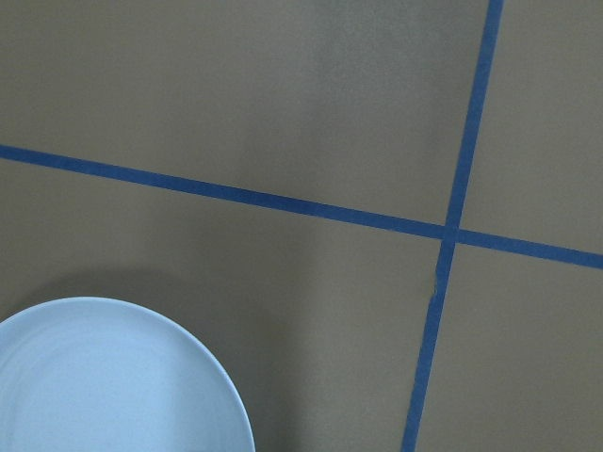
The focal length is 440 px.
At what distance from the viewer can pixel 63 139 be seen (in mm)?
321

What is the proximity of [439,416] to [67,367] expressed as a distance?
0.272 metres

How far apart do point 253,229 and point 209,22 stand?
0.501 ft

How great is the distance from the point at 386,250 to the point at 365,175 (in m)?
0.056

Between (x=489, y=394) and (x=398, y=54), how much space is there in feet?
0.819

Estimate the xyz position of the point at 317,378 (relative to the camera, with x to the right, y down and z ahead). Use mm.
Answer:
(10, 111, 315)

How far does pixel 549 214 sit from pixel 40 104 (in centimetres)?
37.5

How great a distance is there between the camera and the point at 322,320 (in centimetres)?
31.4

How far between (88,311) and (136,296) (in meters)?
0.033

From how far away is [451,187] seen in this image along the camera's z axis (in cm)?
30.7

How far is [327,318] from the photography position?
0.314 metres

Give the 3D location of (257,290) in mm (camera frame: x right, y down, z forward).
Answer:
(-33, 48, 316)

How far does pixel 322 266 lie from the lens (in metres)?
0.313

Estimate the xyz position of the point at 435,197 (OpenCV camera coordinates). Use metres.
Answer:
(0.094, -0.019, 0.308)

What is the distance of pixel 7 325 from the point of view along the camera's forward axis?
0.299 meters

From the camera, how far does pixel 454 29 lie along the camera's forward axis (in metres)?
0.305

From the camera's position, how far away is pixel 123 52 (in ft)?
1.041

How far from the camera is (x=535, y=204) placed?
0.305m
